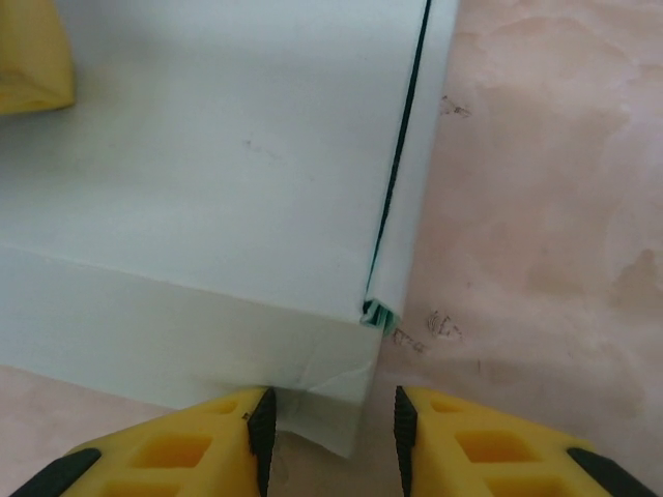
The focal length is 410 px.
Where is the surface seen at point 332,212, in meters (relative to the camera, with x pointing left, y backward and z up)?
(0.000, -0.088, 0.009)

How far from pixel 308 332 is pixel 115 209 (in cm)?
4.9

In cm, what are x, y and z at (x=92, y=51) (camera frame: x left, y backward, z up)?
(5.7, -9.7, 4.8)

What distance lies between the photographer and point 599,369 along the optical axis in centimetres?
10.2

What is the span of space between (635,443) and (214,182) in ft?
0.380

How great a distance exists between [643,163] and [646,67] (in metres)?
0.035

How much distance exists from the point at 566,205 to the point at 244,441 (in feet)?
0.346

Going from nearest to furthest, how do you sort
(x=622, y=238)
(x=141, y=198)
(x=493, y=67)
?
(x=141, y=198) → (x=622, y=238) → (x=493, y=67)

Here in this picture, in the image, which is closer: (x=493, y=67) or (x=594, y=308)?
(x=594, y=308)

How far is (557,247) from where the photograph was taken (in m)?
0.113

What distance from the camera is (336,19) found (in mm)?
99

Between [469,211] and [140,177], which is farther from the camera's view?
[469,211]

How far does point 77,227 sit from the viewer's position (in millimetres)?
87

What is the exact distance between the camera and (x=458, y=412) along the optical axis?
7.5 cm

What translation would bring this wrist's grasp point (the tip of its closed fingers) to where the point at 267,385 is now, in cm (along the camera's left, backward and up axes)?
(1.5, -0.1, 0.4)

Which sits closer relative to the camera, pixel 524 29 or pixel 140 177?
pixel 140 177

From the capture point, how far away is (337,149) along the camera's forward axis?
9.1 centimetres

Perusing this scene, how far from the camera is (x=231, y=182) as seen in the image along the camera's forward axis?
8.9 cm

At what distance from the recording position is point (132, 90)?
0.309 ft

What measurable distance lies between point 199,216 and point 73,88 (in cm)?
4.2

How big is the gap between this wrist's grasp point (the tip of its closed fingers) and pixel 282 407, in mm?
13

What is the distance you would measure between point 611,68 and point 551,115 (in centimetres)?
2.7

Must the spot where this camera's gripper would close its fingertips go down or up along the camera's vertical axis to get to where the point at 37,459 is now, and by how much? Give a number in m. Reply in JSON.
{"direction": "down", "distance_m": 0.019}

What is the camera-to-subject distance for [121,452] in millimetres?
63

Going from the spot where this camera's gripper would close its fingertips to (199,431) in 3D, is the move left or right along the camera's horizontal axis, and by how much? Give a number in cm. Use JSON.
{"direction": "left", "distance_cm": 2.3}

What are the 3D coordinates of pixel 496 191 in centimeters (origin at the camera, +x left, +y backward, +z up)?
(-4.9, -12.0, 1.8)

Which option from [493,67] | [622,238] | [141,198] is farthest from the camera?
[493,67]
